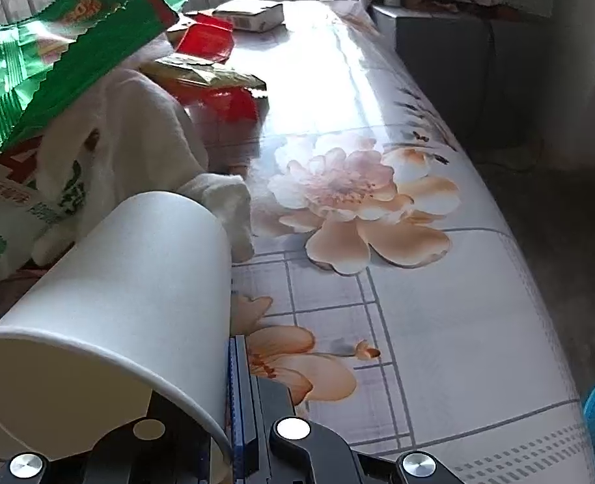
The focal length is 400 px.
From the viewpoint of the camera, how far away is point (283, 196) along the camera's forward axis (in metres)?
0.211

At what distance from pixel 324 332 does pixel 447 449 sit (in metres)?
0.067

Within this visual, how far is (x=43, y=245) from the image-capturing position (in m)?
0.151

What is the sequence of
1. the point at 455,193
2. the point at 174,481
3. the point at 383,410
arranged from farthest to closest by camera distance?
1. the point at 455,193
2. the point at 383,410
3. the point at 174,481

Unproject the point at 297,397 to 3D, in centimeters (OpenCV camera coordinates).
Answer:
(0.1, 5.6, 13.6)

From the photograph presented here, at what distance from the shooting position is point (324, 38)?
15.49 inches

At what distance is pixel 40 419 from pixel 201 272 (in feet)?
0.239

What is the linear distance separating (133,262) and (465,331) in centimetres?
13.1

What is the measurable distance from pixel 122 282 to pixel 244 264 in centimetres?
8.9

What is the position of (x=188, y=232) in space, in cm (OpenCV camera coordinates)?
(-3.7, -0.3, 13.4)

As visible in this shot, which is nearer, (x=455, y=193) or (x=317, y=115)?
(x=455, y=193)

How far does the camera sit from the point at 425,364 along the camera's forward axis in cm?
14.5

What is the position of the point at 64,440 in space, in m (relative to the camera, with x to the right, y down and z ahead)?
(-0.073, 0.065, 0.102)

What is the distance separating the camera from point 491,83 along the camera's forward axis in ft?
2.976

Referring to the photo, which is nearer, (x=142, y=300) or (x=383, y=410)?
(x=142, y=300)

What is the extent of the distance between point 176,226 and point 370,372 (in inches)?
3.49

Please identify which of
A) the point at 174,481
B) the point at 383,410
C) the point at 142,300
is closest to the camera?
the point at 174,481

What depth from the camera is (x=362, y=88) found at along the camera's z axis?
303 mm

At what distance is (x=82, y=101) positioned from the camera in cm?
15.1

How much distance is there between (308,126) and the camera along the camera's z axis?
0.261m

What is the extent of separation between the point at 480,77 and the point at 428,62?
18.2 cm

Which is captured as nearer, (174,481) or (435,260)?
(174,481)

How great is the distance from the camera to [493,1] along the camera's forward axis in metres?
0.821
